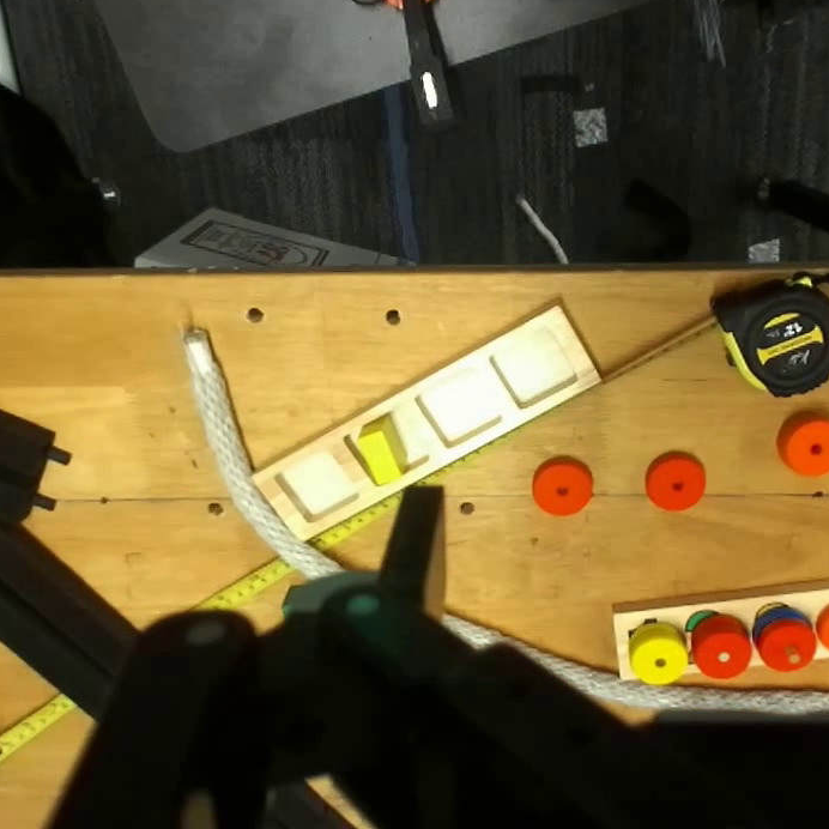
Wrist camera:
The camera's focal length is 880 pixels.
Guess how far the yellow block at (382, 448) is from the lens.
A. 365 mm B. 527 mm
B. 527 mm

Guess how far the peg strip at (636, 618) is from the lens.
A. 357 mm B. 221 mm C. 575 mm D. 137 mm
C. 575 mm

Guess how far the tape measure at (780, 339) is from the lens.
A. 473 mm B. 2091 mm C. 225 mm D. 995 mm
A. 473 mm

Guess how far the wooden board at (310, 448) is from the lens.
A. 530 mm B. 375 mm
A. 530 mm

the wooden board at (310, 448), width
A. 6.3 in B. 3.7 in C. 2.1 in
C. 2.1 in

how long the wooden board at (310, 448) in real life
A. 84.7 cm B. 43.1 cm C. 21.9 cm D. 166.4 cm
C. 21.9 cm

